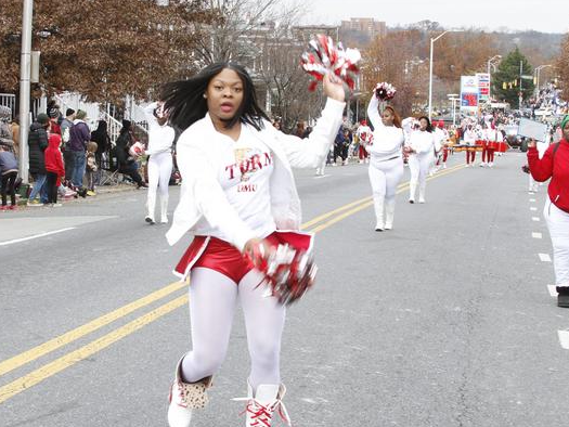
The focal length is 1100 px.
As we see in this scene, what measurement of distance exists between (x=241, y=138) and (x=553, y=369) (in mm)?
3710

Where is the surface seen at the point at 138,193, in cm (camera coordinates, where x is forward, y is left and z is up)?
(2491, 332, 45)

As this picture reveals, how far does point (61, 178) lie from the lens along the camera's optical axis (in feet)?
72.5

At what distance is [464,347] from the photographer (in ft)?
27.3

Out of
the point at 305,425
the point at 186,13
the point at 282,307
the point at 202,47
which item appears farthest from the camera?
the point at 202,47

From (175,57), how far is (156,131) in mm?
14050

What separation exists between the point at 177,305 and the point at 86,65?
18.6 meters

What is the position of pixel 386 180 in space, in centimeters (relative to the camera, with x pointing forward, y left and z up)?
(1636, -149, 49)

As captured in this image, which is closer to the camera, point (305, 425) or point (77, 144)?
point (305, 425)

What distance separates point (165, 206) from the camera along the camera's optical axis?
1669cm

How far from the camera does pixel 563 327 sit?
9411 millimetres

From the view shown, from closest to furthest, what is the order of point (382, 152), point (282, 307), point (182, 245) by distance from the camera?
point (282, 307) → point (182, 245) → point (382, 152)

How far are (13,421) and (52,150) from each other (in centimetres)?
1527

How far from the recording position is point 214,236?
498cm

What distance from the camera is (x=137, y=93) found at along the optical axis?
93.8 feet

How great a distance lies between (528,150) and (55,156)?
11.8 meters

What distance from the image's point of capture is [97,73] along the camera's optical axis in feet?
90.4

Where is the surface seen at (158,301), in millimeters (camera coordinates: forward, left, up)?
(9505, 1084, -761)

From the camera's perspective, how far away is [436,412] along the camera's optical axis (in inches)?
252

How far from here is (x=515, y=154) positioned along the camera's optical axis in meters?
68.7

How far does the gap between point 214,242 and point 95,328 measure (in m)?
3.57

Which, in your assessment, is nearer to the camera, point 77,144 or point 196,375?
point 196,375

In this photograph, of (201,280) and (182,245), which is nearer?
(201,280)
